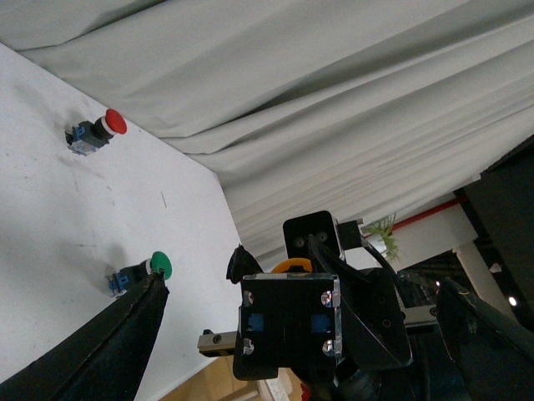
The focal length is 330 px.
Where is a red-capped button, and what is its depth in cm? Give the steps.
Location: (115, 121)
Edge pixels: (106, 112), (125, 131)
Size in pixels = sqrt((125 - 106)^2 + (131 - 112)^2) = 27 px
True size ≈ 3.5 cm
Distance from the camera = focal length * true size / size in pixels = 330 * 3.5 / 27 = 42.8 cm
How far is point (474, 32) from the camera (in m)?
0.700
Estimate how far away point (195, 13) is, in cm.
44.4
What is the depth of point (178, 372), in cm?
47.7
